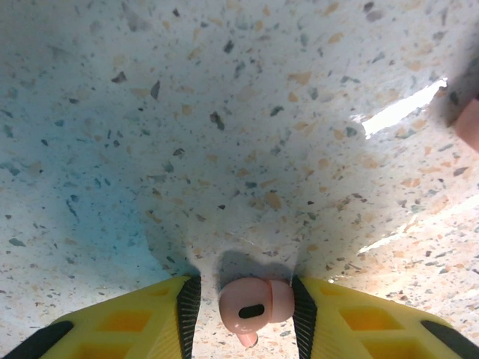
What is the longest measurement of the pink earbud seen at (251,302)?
2.1 cm
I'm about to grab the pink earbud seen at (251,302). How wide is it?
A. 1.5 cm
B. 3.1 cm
A. 1.5 cm
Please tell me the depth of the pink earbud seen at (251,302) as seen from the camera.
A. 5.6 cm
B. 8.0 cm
B. 8.0 cm
